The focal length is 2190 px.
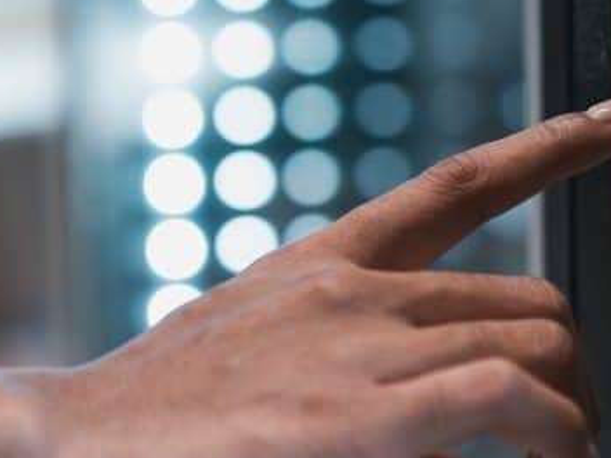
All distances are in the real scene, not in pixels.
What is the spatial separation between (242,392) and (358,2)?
1.20 meters

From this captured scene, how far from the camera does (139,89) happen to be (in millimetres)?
1603

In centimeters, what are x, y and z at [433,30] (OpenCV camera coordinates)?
(11, -16, 181)

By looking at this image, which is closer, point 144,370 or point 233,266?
point 144,370

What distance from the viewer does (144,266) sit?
163 centimetres

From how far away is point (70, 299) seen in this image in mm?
1655

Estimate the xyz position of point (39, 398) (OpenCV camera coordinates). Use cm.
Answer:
(-7, 5, 59)

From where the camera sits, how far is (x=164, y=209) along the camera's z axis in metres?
1.63

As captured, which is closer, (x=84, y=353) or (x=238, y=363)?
(x=238, y=363)

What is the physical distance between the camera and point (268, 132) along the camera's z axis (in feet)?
5.56

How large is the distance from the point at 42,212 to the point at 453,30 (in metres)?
1.52

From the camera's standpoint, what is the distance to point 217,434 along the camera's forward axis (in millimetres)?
578

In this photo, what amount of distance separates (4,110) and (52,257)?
3.36ft

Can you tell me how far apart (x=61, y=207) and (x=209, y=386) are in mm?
1086

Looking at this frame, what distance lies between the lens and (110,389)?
0.60m

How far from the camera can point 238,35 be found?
1.64m

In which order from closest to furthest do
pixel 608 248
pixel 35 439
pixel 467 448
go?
pixel 35 439 → pixel 608 248 → pixel 467 448

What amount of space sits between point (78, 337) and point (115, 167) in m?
0.13

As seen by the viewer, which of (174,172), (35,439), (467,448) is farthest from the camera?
(467,448)

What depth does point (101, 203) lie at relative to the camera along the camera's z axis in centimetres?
162

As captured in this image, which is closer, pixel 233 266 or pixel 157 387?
pixel 157 387

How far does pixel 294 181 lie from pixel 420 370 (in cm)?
112

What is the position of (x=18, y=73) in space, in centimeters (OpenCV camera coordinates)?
(-38, -21, 291)
